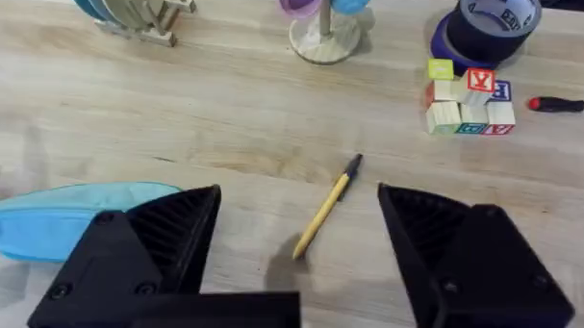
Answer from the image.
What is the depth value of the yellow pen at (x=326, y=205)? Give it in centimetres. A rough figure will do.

41 centimetres

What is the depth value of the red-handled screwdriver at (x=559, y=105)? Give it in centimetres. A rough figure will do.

43 centimetres

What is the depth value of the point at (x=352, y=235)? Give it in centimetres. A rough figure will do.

40 centimetres

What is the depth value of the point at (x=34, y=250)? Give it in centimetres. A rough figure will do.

38 centimetres

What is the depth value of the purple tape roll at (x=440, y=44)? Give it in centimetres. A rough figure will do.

46 centimetres

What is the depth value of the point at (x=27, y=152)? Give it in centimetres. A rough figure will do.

47 centimetres

